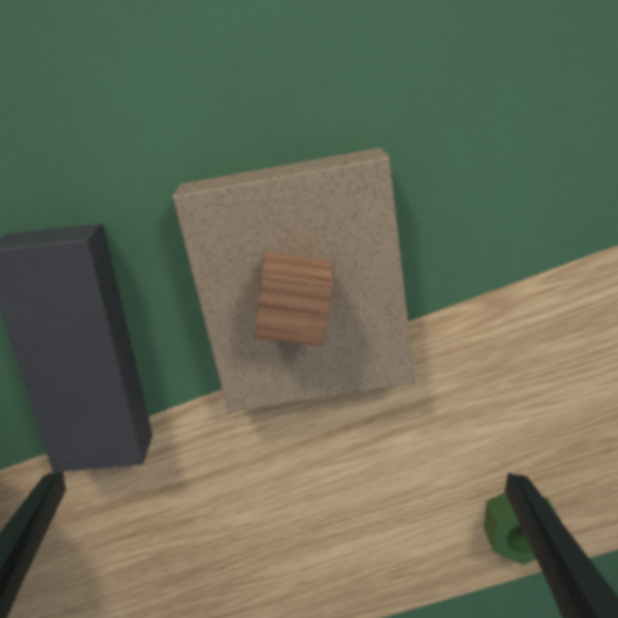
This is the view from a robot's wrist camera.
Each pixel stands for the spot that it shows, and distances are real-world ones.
Distance (point [506, 581], point [256, 47]): 0.369m.
distance the box at pixel [313, 225] to the nut at pixel [501, 524]: 0.219m.
point [321, 183] distance from viewpoint: 0.273m.
point [365, 326] depth: 0.304m.
shallower of the block at pixel [294, 299] and the nut at pixel [501, 524]: The block.
distance from camera to the box at pixel [313, 225]: 0.281m.
nearer the camera, point [382, 173] or point [499, 612]: Point [382, 173].
